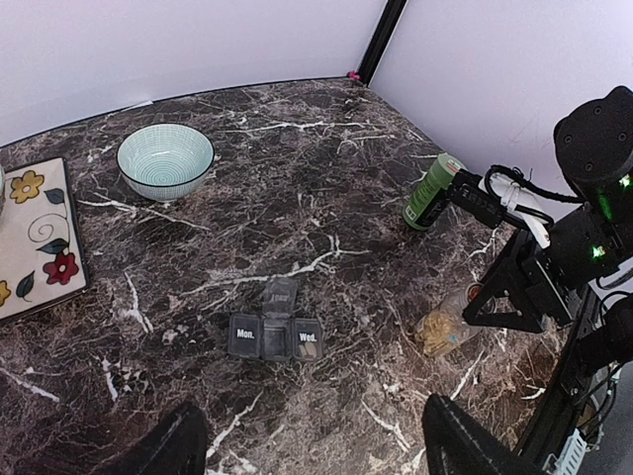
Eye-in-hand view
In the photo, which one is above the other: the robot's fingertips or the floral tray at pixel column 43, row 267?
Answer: the floral tray at pixel column 43, row 267
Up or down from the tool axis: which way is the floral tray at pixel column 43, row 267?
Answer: down
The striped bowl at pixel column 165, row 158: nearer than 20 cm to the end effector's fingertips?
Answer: no
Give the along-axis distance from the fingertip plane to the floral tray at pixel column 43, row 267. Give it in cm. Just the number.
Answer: 17.2
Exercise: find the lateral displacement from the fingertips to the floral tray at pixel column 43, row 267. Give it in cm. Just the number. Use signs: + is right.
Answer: -27.1
